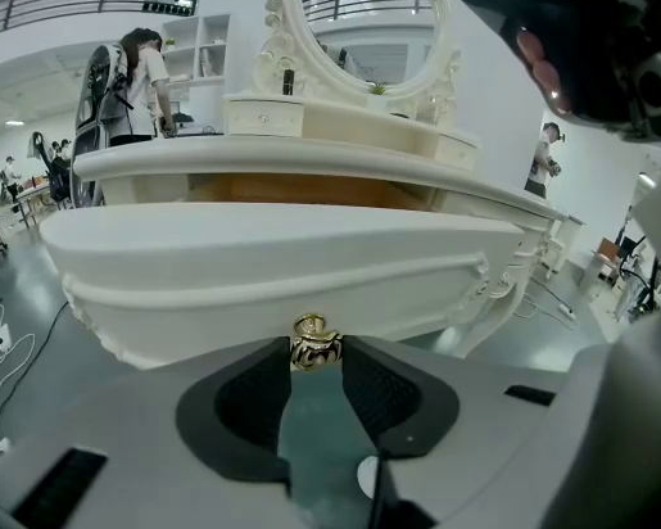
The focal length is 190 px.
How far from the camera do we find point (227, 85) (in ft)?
3.698

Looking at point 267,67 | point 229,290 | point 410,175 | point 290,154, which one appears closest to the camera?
point 229,290

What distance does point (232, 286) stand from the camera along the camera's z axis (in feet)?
0.329

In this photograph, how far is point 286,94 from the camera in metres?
0.346

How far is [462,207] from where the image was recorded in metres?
0.251

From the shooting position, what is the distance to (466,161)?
1.563 ft

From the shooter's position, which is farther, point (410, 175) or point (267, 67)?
point (267, 67)

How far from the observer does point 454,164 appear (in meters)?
0.482

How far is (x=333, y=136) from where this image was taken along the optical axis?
0.431 meters

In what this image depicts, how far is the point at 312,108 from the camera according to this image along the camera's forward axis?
355 mm

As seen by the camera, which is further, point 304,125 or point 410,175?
point 304,125

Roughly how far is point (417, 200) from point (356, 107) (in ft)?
0.995

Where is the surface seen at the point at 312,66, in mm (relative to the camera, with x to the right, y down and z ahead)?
(-42, -520, 356)

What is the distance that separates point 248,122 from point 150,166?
0.302m

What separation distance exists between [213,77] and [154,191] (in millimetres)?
1898

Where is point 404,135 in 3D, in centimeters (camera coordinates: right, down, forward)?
(21.0, -35.0, 44.7)

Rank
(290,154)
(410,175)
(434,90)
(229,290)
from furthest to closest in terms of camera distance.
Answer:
1. (434,90)
2. (410,175)
3. (290,154)
4. (229,290)

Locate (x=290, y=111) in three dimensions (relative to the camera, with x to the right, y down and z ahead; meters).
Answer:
(-0.085, -0.335, 0.342)

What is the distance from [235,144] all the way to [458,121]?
32.51 inches

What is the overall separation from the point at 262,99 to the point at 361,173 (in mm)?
332

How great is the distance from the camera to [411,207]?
277mm

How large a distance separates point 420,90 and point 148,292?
75.0cm

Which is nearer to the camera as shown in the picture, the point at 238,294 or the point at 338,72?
the point at 238,294
